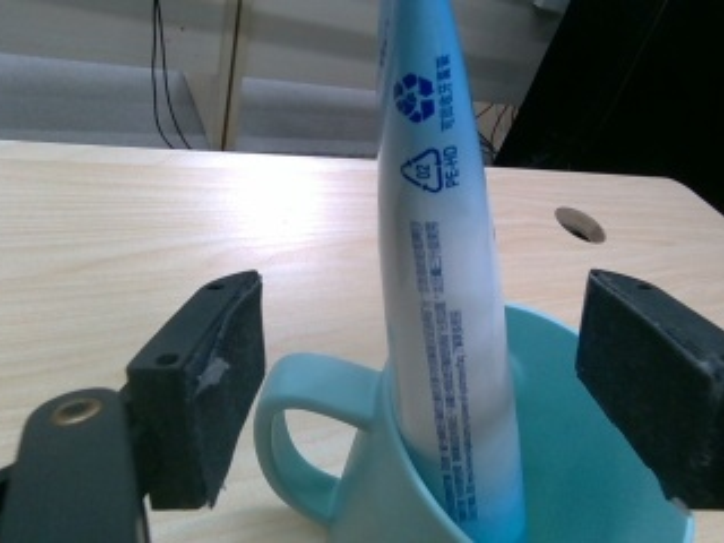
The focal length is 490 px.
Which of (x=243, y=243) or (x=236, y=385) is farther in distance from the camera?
(x=243, y=243)

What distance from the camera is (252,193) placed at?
0.33m

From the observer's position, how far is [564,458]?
16.7 cm

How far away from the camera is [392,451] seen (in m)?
0.12

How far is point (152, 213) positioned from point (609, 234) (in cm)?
37.9

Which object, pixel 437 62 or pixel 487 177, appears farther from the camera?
pixel 487 177

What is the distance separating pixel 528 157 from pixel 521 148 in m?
0.04

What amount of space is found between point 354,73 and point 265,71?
0.903 ft

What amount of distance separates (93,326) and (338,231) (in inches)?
6.15

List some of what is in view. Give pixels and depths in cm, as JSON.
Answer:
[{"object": "tube", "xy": [446, 329], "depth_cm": 8.8}]

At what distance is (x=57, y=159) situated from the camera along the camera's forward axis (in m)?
0.30

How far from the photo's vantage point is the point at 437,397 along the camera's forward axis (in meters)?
0.10

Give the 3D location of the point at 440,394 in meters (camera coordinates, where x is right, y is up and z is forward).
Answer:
(0.016, -0.025, 0.097)

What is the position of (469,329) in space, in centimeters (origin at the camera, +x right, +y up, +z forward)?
(1.9, -1.0, 8.8)

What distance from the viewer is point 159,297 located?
0.25 metres

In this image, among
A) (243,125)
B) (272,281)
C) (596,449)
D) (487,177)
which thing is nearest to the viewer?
(596,449)

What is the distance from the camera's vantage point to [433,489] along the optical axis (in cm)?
11.3

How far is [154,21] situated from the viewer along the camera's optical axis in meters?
1.17
